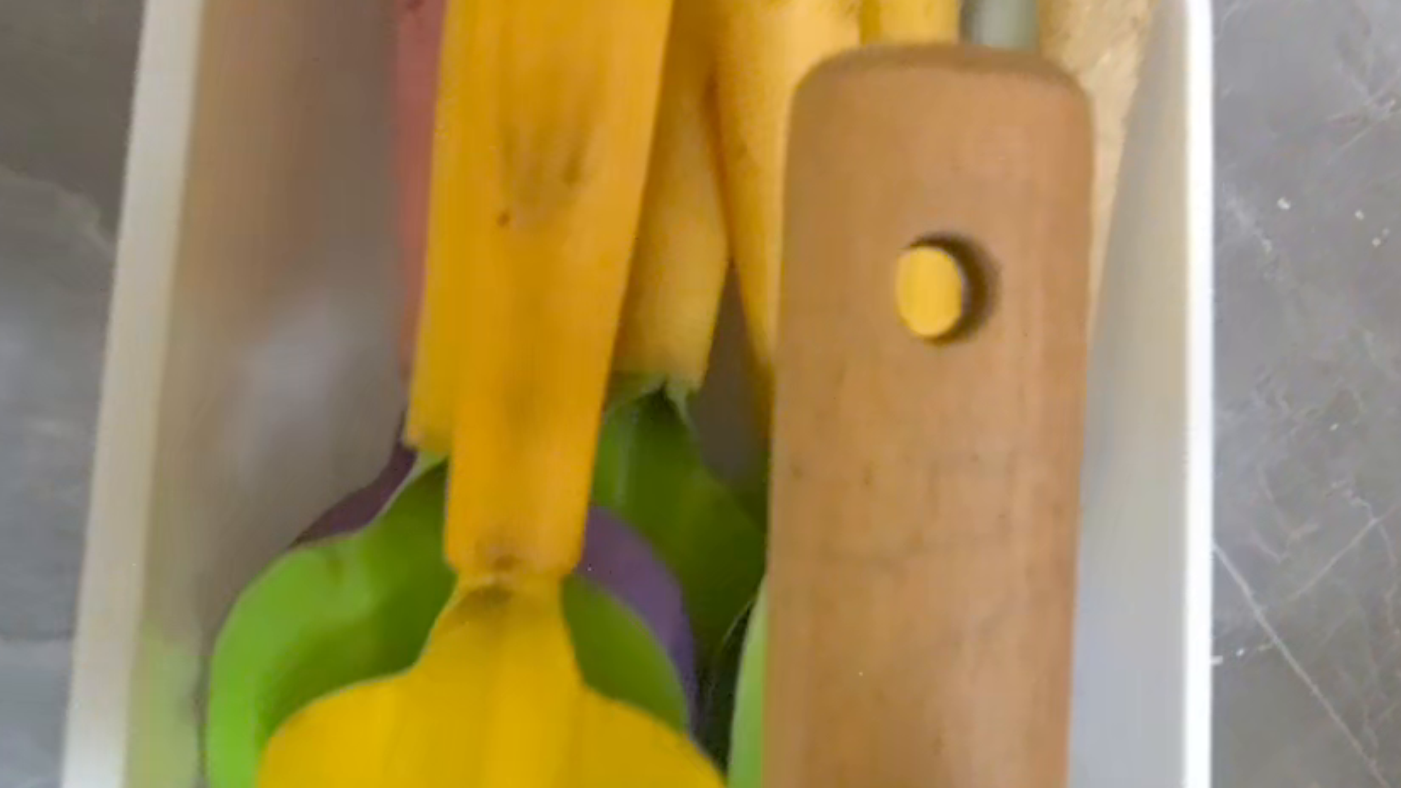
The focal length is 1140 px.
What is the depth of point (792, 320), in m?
0.076
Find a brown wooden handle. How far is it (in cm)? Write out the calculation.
Location: (931, 437)
Endpoints: (767, 663), (1069, 676)
Apparent span = √((1069 − 767)² + (676 − 663)²) = 302 px
Real span ≈ 2.1 cm
Distance = focal length × real span ÷ apparent span = 1140 × 2.1 ÷ 302 = 7.9 cm
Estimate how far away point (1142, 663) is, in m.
0.204
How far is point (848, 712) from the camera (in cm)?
7.4
